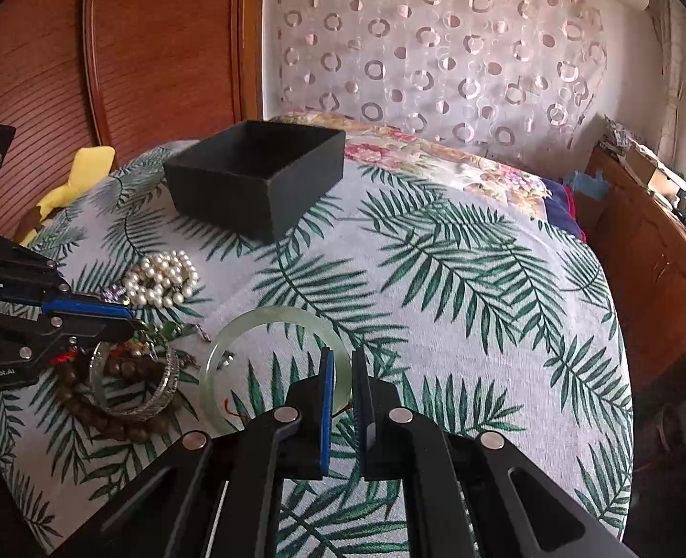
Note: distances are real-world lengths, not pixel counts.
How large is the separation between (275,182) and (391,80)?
195.8 centimetres

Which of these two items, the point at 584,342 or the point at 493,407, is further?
the point at 584,342

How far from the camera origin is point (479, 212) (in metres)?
0.277

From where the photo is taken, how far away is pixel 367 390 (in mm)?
91

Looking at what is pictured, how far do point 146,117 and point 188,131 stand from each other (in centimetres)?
23.2

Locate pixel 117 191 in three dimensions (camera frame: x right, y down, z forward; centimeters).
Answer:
(-30.4, -11.9, 29.9)

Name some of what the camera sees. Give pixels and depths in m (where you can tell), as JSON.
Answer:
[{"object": "palm-print bedspread", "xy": [464, 297], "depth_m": 0.195}, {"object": "pale green jade bangle", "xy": [225, 340]}]

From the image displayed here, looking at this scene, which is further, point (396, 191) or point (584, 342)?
point (396, 191)

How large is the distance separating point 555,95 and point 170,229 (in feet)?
6.941

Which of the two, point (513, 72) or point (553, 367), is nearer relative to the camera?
point (553, 367)

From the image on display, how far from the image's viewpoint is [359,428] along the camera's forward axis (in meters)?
0.078

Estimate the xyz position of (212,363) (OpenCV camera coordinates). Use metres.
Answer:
(-0.062, 0.040, 0.125)

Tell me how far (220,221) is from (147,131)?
0.922m

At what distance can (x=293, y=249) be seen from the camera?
0.727 feet

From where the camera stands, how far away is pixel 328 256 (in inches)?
8.59

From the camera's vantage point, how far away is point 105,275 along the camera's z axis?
0.640 ft

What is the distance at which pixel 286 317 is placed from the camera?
0.137 m

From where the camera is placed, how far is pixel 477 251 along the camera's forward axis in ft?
0.758
